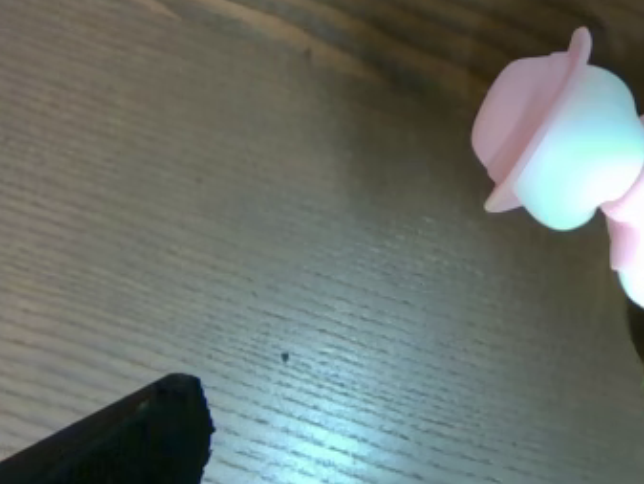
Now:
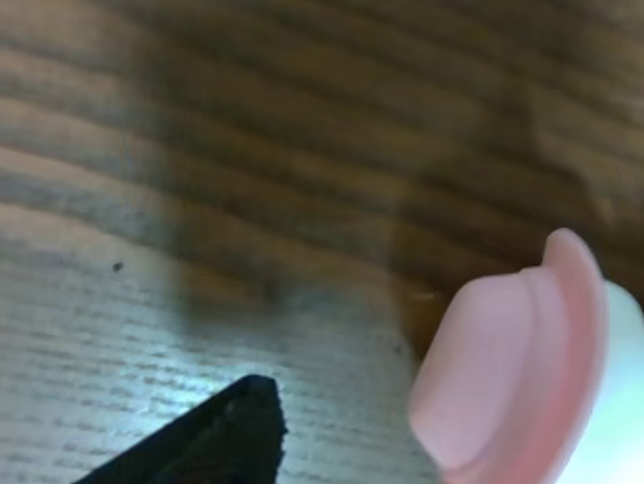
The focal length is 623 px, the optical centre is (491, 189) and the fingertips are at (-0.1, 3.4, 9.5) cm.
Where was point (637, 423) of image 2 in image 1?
[605, 139]
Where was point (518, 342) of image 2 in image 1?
[531, 86]
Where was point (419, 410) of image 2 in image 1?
[474, 132]
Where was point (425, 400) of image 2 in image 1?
[477, 125]
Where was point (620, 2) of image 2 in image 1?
out of view
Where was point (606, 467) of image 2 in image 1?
[581, 166]
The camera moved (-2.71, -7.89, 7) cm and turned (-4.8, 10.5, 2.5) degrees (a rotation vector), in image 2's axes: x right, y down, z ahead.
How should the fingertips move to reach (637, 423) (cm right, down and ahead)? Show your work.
Match in image 1: (605, 139)
Lens distortion: small
With the camera's turn undone = (605, 139) rotated by (4.8, -10.5, -2.5) degrees = (487, 85)
Parallax in y = 85 - 423 = -338 px
Pixels from centre = 85 - 189 = -104 px
Depth = (focal length * move down - pixels from centre * move ahead) / parallax = (623 * (-7.89) - (-104) * 7) / (-338) = (-4915.47 - (-728)) / (-338) = -4187.47 / (-338) = 12.4 cm
Right of the camera = (x - centre x) * depth / focal length = (637 - 491) * 12.4 / 623 = 2.9 cm
Down from the camera = (y - centre y) * depth / focal length = (423 - 189) * 12.4 / 623 = 4.7 cm
Offset = (right, down, depth) - fingertips = (2.9, 4.7, 12.4) - (-0.1, 3.4, 9.5) = (3.0, 1.3, 2.9) cm
If I closed now, would that point be between the fingertips? no
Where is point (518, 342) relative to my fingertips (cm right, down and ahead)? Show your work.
Match in image 1: (531, 86)
Lens distortion: small
With the camera's turn undone = (531, 86) rotated by (4.8, -10.5, -2.5) degrees = (410, 31)
Parallax in y = 31 - 342 = -311 px
Pixels from centre = 31 - 189 = -158 px
Depth = (focal length * move down - pixels from centre * move ahead) / parallax = (623 * (-7.89) - (-158) * 7) / (-311) = (-4915.47 - (-1106)) / (-311) = -3809.47 / (-311) = 12.2 cm
Right of the camera = (x - centre x) * depth / focal length = (518 - 491) * 12.2 / 623 = 0.5 cm
Down from the camera = (y - centre y) * depth / focal length = (342 - 189) * 12.2 / 623 = 3.0 cm
Offset = (right, down, depth) - fingertips = (0.5, 3.0, 12.2) - (-0.1, 3.4, 9.5) = (0.6, -0.4, 2.7) cm
If I closed now, would that point be between the fingertips? no
